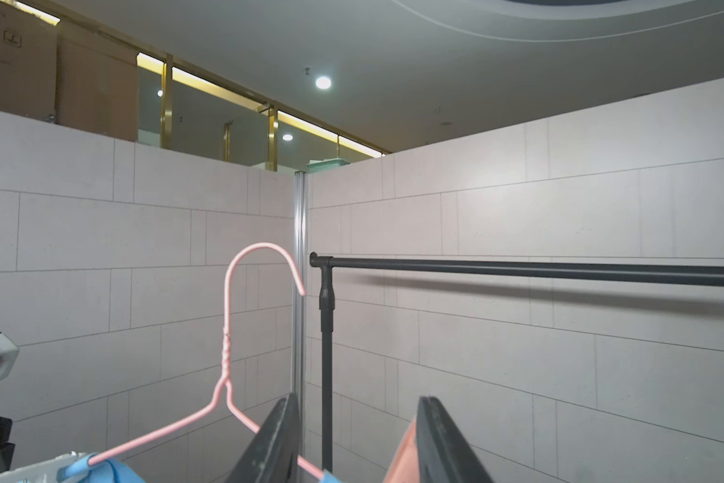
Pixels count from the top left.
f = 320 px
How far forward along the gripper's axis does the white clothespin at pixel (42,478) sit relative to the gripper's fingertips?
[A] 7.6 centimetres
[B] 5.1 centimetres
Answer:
[B]
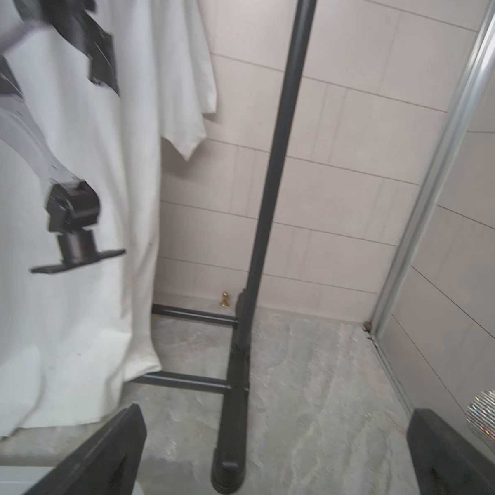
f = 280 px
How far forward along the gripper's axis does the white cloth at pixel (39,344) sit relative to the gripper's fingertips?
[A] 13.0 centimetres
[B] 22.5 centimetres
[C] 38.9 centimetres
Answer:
[B]
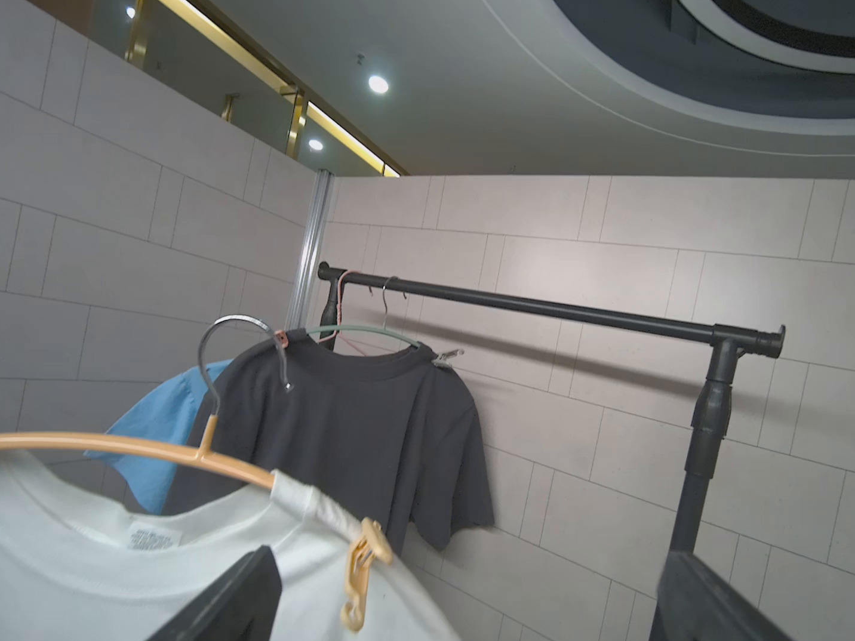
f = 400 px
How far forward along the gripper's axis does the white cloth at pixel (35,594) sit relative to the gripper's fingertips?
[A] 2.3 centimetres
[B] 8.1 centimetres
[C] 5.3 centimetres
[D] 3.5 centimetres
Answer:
[B]
